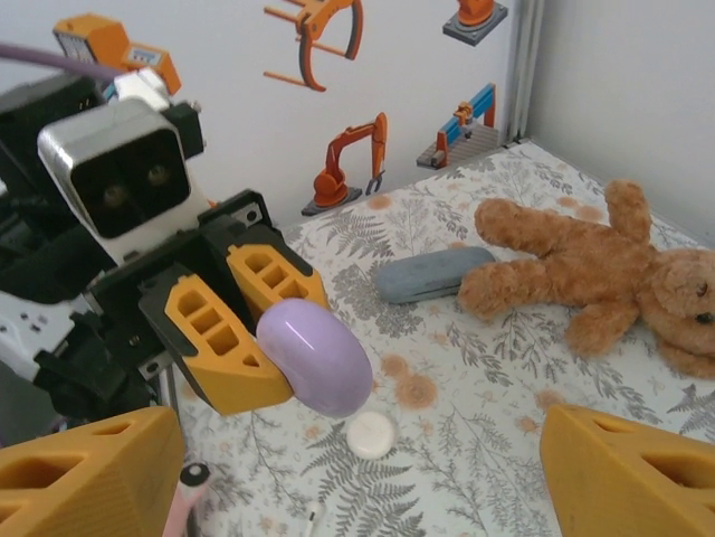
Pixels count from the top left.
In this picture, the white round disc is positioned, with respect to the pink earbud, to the right.
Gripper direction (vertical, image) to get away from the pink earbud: up.
